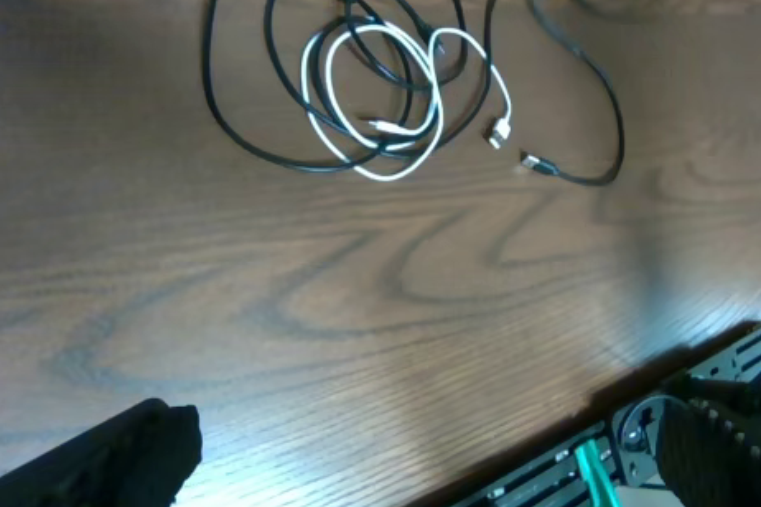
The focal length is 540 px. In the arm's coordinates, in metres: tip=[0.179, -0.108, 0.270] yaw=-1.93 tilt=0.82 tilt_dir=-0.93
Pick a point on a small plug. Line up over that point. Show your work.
Small plug: at (539, 165)
Going straight down, the gripper lands at: (203, 374)
Error right in the picture ≈ 0.274 m
Error up in the picture ≈ 0.188 m
Picture right, in the arm's axes = (cos(yaw), sin(yaw)) = (cos(-1.93), sin(-1.93)) = (-0.352, -0.936)
Picture up, in the arm's axes = (-sin(yaw), cos(yaw)) = (0.936, -0.352)
Move = error right × picture right + error up × picture up = 0.274 × (-0.352, -0.936) + 0.188 × (0.936, -0.352) = (0.080, -0.323) m
Goal = tip + move = (0.179, -0.108) + (0.080, -0.323) = (0.259, -0.431) m
Length of the move = √(0.080² + (-0.323)²) = 0.333 m
Lined up to begin with (within 0.02 m)? 0.333 ≥ 0.02, so no
